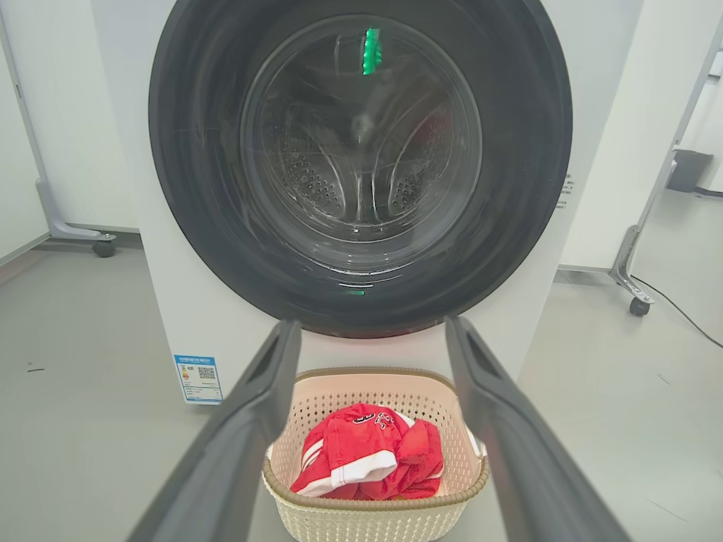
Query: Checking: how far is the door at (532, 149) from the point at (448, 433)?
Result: About 40.0 cm apart.
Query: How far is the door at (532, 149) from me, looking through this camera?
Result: The depth is 43.4 cm.
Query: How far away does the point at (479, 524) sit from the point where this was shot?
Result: Close to 54.6 cm.
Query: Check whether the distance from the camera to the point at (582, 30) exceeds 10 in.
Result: Yep.
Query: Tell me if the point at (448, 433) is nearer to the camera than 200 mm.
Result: Nope.
